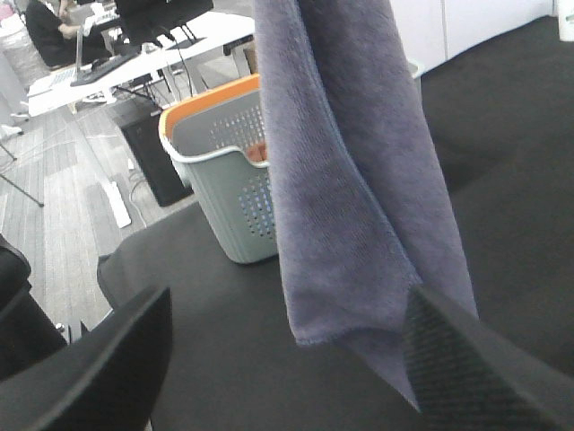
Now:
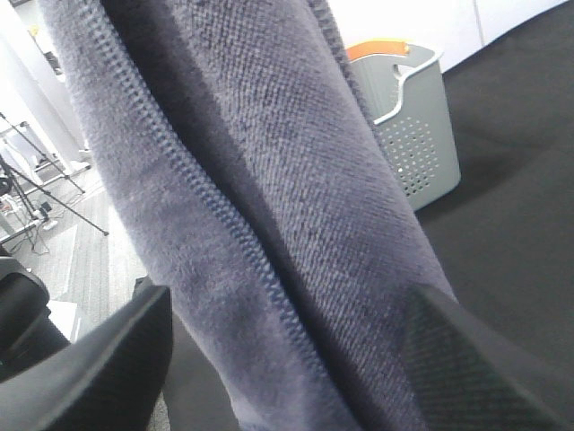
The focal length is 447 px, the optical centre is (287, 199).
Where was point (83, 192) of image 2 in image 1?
[15, 159]
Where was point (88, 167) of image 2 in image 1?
[21, 133]
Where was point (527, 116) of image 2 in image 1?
[484, 129]
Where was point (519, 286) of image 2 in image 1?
[478, 280]
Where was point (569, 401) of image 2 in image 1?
on the gripper
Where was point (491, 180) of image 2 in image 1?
[452, 184]
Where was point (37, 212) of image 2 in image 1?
out of view
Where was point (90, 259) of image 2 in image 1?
[23, 231]
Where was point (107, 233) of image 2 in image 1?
[42, 205]
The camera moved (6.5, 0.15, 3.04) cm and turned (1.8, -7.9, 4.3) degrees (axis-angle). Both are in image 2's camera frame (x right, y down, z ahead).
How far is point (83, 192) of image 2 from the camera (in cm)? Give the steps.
Match in image 1: (15, 159)
Lens distortion: small
With the camera's turn undone = (15, 159) rotated by (-1.8, 7.9, -4.3) degrees = (92, 192)
Shift in x = 92 - 83 = 9 px, too small to triangulate
Depth ~ 345.5 cm
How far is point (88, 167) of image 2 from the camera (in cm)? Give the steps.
Match in image 1: (21, 133)
Lens distortion: small
With the camera's turn undone = (21, 133) rotated by (-1.8, 7.9, -4.3) degrees = (96, 168)
Shift in x = 96 - 88 = 8 px, too small to triangulate
Depth ~ 396.7 cm
